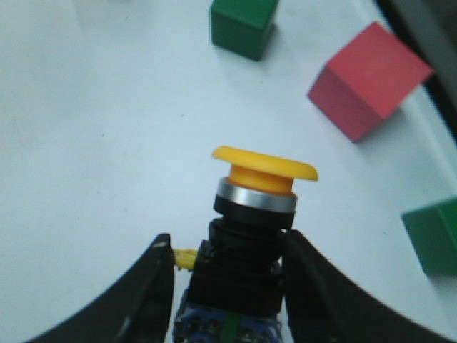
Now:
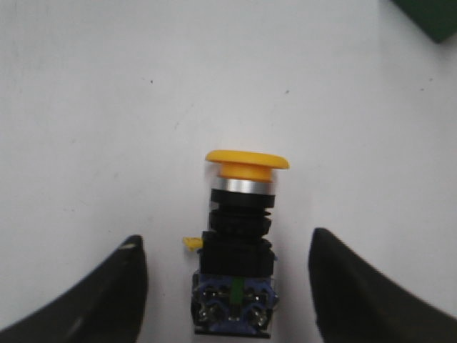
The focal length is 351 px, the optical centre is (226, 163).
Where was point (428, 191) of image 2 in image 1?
[284, 142]
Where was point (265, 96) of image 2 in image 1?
[171, 118]
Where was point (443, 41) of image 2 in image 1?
[266, 55]
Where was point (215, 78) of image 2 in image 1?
[139, 117]
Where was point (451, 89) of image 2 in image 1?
[280, 80]
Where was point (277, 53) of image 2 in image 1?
[171, 92]
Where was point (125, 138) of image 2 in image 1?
[96, 166]
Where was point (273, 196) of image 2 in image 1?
moved
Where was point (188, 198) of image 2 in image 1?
[142, 188]
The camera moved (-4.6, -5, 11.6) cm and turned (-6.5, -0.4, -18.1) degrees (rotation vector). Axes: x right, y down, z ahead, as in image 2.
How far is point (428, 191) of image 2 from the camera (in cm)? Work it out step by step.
In image 1: (284, 142)
Lens distortion: small
Without the rotation = (284, 142) rotated by (6.5, 0.4, 18.1) degrees = (297, 122)
Shift in x = 297 - 428 = -131 px
Pixels from centre = 297 - 226 = 71 px
Depth = (focal length * move right - pixels from centre * move ahead) / shift = (351 * (-4.6) - 71 * 11.6) / (-131) = (-1614.6 - 823.6) / (-131) = -2438.2 / (-131) = 18.6 cm
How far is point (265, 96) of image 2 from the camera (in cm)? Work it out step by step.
In image 1: (171, 118)
Lens distortion: small
Without the rotation = (171, 118) rotated by (6.5, 0.4, 18.1) degrees = (196, 62)
Shift in x = 196 - 265 = -69 px
Pixels from centre = 196 - 226 = -30 px
Depth = (focal length * move right - pixels from centre * move ahead) / shift = (351 * (-4.6) - (-30) * 11.6) / (-69) = (-1614.6 - (-348)) / (-69) = -1266.6 / (-69) = 18.4 cm
